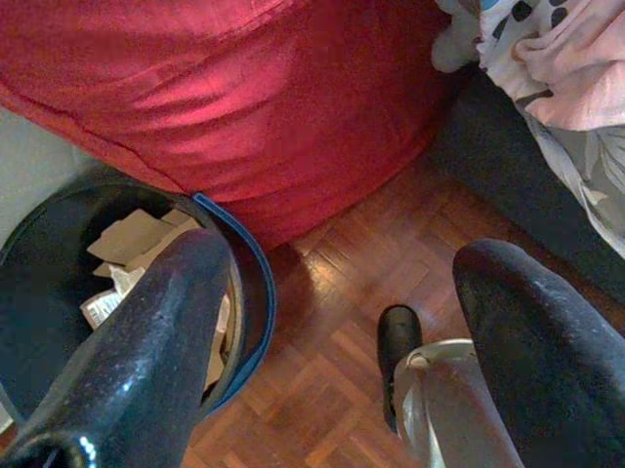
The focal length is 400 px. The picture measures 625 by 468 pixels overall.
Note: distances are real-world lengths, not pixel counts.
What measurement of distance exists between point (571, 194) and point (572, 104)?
0.18 m

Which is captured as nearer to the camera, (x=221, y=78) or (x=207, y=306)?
(x=207, y=306)

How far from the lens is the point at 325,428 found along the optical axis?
2.083ft

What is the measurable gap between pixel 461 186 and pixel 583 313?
62.5 cm

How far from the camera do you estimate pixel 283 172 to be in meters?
0.45

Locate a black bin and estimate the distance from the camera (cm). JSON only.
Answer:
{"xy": [59, 283], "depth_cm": 50.2}

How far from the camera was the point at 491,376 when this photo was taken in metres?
0.09

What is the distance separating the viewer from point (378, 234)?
2.164 feet

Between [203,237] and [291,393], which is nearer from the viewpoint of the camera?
[203,237]

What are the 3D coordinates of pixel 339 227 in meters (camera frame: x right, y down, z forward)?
(0.045, -0.009, 0.671)

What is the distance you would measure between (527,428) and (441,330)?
593mm

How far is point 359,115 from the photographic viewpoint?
0.47 metres

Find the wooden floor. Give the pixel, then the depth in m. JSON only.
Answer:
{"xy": [332, 332], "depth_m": 0.651}

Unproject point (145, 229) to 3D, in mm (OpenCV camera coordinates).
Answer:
(-218, -4, 513)

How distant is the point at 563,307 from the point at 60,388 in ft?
0.26

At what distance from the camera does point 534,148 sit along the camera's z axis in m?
0.42

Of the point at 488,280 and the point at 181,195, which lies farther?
the point at 181,195

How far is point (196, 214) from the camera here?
1.382 feet

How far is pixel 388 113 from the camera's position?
0.52 meters
